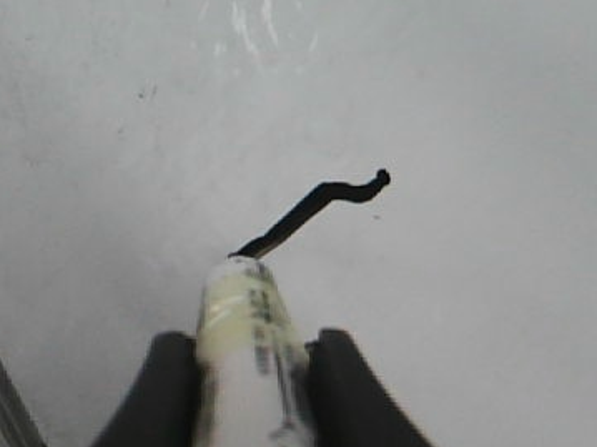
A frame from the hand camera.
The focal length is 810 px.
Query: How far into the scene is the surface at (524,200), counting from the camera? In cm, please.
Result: 17.2
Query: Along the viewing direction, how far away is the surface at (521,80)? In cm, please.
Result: 17.3
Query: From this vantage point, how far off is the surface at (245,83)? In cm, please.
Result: 19.8
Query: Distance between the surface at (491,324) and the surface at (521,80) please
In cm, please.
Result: 5.2
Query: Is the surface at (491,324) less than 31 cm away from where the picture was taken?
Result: Yes
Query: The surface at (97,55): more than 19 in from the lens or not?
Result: No
